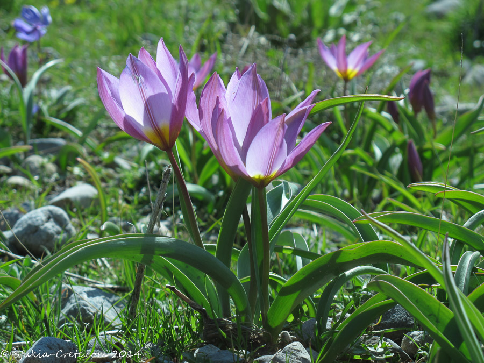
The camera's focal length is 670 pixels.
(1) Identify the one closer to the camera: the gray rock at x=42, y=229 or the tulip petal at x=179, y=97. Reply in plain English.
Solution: The tulip petal is in front.
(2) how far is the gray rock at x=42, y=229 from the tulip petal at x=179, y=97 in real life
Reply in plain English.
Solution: It's about 23.5 centimeters.
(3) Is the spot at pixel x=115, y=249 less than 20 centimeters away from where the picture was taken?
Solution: No.
